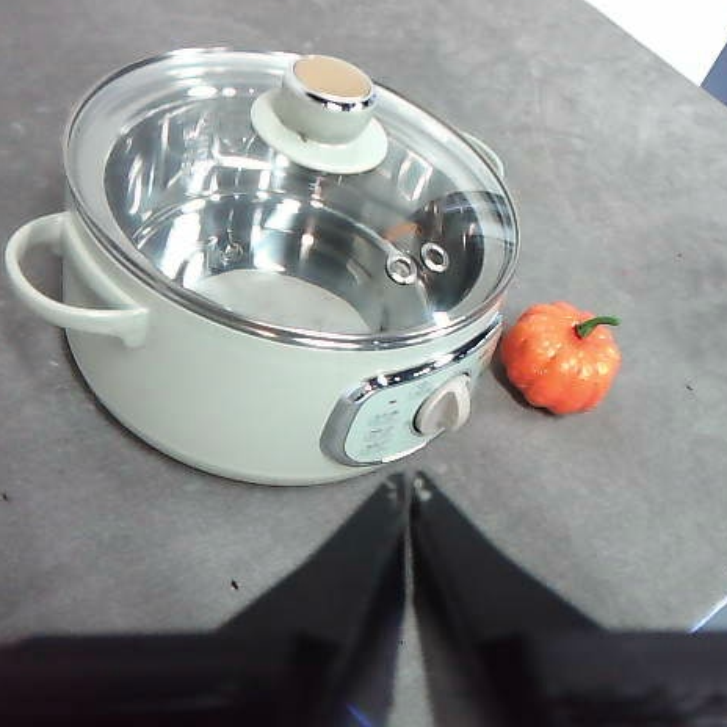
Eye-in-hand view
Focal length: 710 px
Input: Would a ruler show the pot as wider than 22 inches? (Y/N)
Output: N
Input: How much is the distance from the pumpkin at [560, 358] to the pot at [262, 367]? Spell it out.
Output: Nine inches
Input: Which is closer to the camera if you compare the pot and the pumpkin?
Output: The pot
